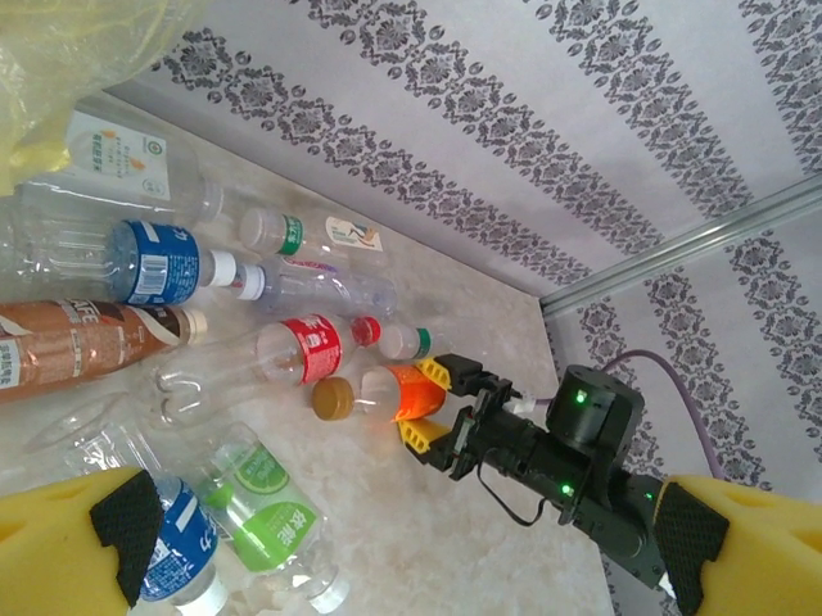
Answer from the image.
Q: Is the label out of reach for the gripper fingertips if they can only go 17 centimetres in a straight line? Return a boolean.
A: true
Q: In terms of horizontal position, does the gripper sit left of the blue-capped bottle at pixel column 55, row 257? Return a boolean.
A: false
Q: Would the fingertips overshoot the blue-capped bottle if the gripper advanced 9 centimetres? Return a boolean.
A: false
